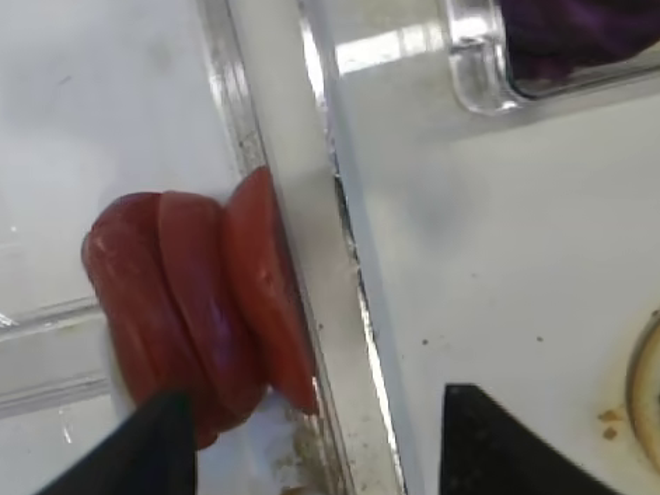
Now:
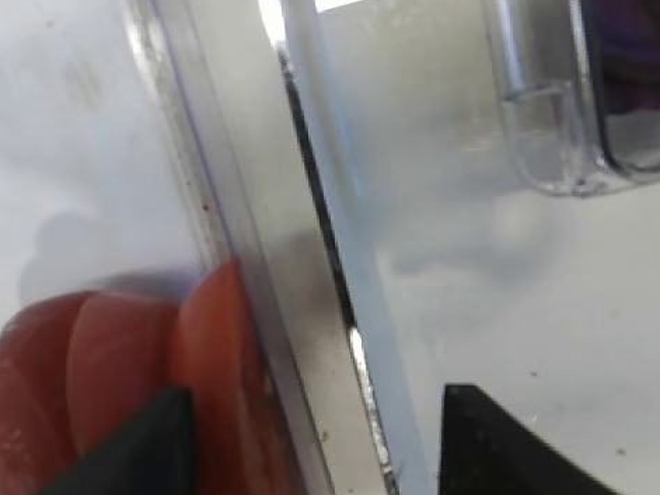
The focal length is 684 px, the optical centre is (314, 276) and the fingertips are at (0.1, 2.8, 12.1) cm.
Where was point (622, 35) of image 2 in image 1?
[522, 21]
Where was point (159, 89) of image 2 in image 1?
[213, 59]
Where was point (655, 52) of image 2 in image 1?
[543, 32]
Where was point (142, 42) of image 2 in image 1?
[203, 27]
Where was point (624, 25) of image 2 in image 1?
[523, 14]
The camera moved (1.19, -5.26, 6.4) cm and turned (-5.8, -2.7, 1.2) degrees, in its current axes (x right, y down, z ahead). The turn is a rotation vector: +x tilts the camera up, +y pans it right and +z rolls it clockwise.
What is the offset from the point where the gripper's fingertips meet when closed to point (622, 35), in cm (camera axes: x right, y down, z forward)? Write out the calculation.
In image 1: (522, 21)
Lens distortion: small
With the camera's turn undone = (522, 21) rotated by (5.8, 2.7, -1.2) degrees = (562, -71)
Disparity in y = -71 - 35 = -106 px
Pixels from centre = -71 - 276 = -347 px
Depth = (focal length * move down - pixels from centre * move ahead) / disparity = (684 * (-5.26) - (-347) * 6.4) / (-106) = (-3597.84 - (-2220.8)) / (-106) = -1377.04 / (-106) = 13.0 cm
Right of the camera = (x - centre x) * depth / focal length = (622 - 314) * 13.0 / 684 = 5.9 cm
Down from the camera = (y - centre y) * depth / focal length = (35 - 276) * 13.0 / 684 = -4.6 cm
From the fingertips = (right, down, depth) - fingertips = (5.9, -4.6, 13.0) - (0.1, 2.8, 12.1) = (5.8, -7.4, 0.9) cm
Would closing now pinch that exact spot? no
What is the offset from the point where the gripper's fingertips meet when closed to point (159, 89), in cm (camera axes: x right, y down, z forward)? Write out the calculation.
In image 1: (213, 59)
Lens distortion: small
With the camera's turn undone = (213, 59) rotated by (5.8, 2.7, -1.2) degrees = (237, -16)
Disparity in y = -16 - 89 = -105 px
Pixels from centre = -16 - 276 = -292 px
Depth = (focal length * move down - pixels from centre * move ahead) / disparity = (684 * (-5.26) - (-292) * 6.4) / (-105) = (-3597.84 - (-1868.8)) / (-105) = -1729.04 / (-105) = 16.5 cm
Right of the camera = (x - centre x) * depth / focal length = (159 - 314) * 16.5 / 684 = -3.7 cm
Down from the camera = (y - centre y) * depth / focal length = (89 - 276) * 16.5 / 684 = -4.5 cm
From the fingertips = (right, down, depth) - fingertips = (-3.7, -4.5, 16.5) - (0.1, 2.8, 12.1) = (-3.8, -7.3, 4.4) cm
Would closing now pinch that exact spot? no
